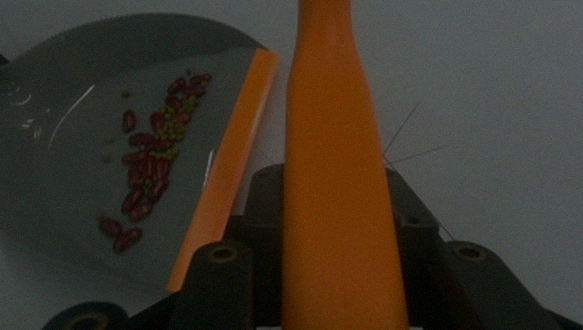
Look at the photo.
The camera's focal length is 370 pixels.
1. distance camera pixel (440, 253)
7.1 cm
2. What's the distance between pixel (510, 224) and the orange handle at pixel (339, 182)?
15.8 cm
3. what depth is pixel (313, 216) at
7.6 cm
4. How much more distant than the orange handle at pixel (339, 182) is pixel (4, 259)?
12.3 cm
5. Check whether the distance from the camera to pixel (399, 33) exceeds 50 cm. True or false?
false
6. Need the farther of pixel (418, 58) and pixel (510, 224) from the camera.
pixel (418, 58)
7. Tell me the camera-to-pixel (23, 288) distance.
19.2 cm
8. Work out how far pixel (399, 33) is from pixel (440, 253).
25.9 cm
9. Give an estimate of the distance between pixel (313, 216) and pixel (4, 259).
21.1 cm
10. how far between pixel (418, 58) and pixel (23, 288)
28.6 cm
